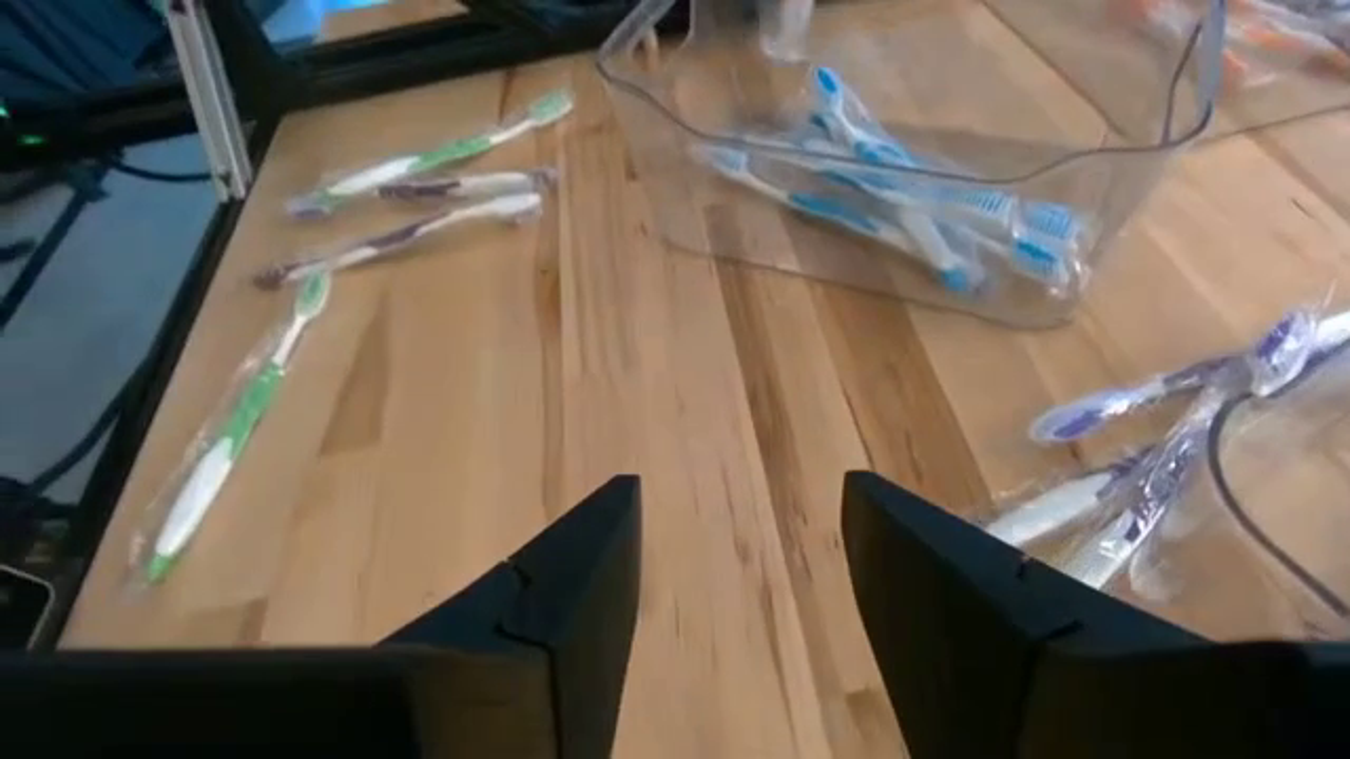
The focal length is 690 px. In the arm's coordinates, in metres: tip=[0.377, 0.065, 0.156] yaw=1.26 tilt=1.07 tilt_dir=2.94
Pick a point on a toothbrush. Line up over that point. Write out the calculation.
Toothbrush: pixel (214, 466)
Where the gripper would land: (807, 732)
Gap right in the image ≈ -0.270 m
Gap up in the image ≈ 0.121 m
Image right, in the arm's axes = (cos(yaw), sin(yaw)) = (cos(1.26), sin(1.26)) = (0.306, 0.952)
Image up, in the arm's axes = (-sin(yaw), cos(yaw)) = (-0.952, 0.306)
Move = gap right × image right + gap up × image up = -0.270 × (0.306, 0.952) + 0.121 × (-0.952, 0.306) = (-0.198, -0.220) m
Target = tip + move = (0.377, 0.065) + (-0.198, -0.220) = (0.179, -0.155) m
Length of the move = √((-0.198)² + (-0.220)²) = 0.296 m
Lined up before moving (within 0.02 m)? 0.296 ≥ 0.02, so no
